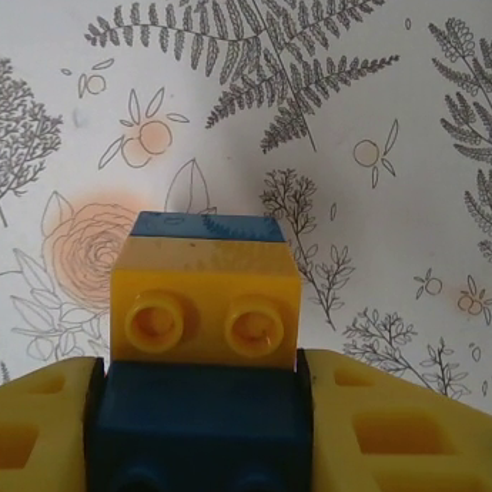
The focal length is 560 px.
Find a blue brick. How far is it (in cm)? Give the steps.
Position in the image: (186, 226)
Edge pixels: (136, 223), (280, 229)
Span in pixels = √((280 - 136)² + (229 - 223)²) = 144 px
True span ≈ 2.9 cm
Distance from the camera = focal length · true span / span in pixels = 560 · 2.9 / 144 = 11.3 cm
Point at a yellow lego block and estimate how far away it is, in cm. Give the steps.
Position in the image: (191, 300)
Edge pixels: (112, 297), (300, 306)
Span in pixels = √((300 - 112)² + (306 - 297)²) = 188 px
True span ≈ 3.0 cm
Distance from the camera = focal length · true span / span in pixels = 560 · 3.0 / 188 = 8.9 cm
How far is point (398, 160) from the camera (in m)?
0.176
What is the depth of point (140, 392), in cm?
8.3
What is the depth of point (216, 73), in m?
0.171
